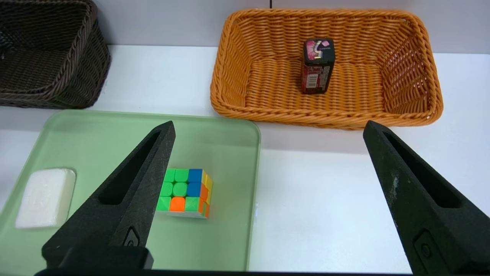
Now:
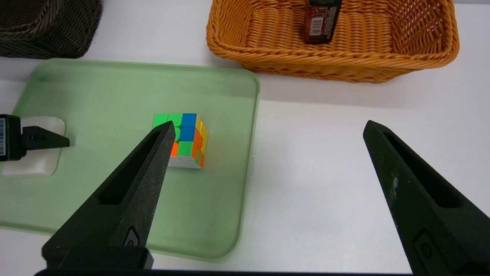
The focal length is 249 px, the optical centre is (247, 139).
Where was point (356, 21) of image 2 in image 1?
[348, 71]
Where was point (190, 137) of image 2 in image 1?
[196, 193]
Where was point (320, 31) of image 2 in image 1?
[316, 84]
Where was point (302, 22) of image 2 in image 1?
[298, 73]
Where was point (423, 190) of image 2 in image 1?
on the gripper
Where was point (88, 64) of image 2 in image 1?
[98, 114]
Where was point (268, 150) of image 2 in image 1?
[270, 199]
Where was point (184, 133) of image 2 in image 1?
[191, 189]
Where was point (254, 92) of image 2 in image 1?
[256, 141]
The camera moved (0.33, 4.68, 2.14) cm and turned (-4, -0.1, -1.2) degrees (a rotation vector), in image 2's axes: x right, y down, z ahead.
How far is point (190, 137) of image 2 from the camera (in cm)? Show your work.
Match in image 1: (196, 193)
Lens distortion: small
Corrected for the turn = (196, 193) rotated by (4, 0.1, 1.2) degrees = (196, 174)
Shift in y = 174 - 137 = 37 px
Pixels from centre = 174 - 139 = 35 px
Depth = (focal length · move down - pixels from centre · move ahead) / shift = (249 · 4.68 - 35 · 2.14) / 37 = (1165.32 - 74.9) / 37 = 1090.42 / 37 = 29.5 cm
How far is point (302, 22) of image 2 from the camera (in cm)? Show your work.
Match in image 1: (298, 73)
Lens distortion: small
Corrected for the turn = (298, 73) rotated by (4, 0.1, 1.2) degrees = (301, 55)
Shift in y = 55 - 22 = 33 px
Pixels from centre = 55 - 139 = -84 px
Depth = (focal length · move down - pixels from centre · move ahead) / shift = (249 · 4.68 - (-84) · 2.14) / 33 = (1165.32 - (-179.76)) / 33 = 1345.08 / 33 = 40.8 cm
